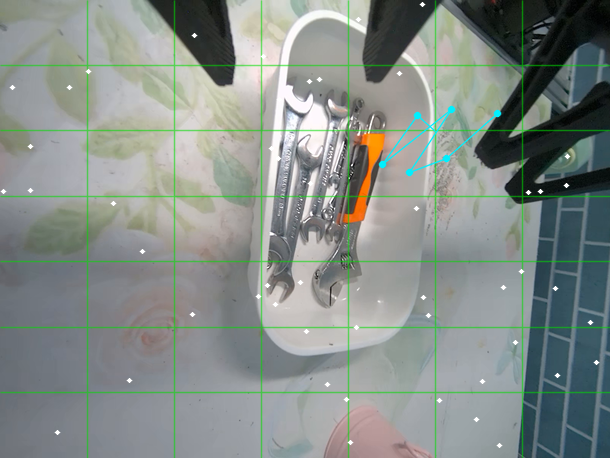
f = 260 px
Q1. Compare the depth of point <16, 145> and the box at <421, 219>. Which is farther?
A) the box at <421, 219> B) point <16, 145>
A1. A)

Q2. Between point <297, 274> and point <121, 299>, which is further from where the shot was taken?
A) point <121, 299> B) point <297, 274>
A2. B)

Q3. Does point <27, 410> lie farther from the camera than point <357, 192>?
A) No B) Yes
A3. A)

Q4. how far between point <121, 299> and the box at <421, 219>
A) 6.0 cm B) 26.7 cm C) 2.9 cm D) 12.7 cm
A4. B)

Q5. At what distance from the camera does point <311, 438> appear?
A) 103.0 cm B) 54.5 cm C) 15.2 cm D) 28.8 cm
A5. D)

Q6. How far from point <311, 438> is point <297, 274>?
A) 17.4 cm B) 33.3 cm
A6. A)

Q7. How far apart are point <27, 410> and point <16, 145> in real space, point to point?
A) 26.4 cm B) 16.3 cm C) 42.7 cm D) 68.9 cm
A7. B)

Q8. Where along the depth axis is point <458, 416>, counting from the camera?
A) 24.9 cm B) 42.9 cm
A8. B)

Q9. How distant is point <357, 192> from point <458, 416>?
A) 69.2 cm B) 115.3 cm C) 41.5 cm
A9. C)

